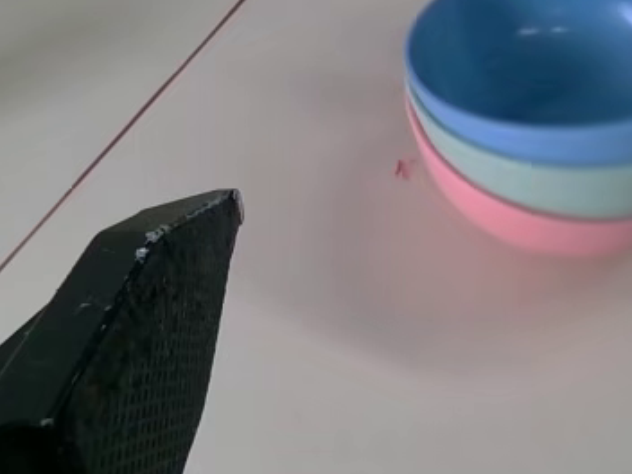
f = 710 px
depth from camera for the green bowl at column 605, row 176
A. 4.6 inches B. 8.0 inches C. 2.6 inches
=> B
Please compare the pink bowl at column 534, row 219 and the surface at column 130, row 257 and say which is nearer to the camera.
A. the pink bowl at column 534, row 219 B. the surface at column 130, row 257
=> B
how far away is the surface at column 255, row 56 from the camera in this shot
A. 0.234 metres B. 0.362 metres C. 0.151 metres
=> B
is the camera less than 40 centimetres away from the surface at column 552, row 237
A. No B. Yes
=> B
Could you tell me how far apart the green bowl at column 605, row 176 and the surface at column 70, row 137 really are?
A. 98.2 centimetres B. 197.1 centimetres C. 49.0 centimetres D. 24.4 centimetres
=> D
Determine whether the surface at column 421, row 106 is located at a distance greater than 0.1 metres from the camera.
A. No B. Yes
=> B
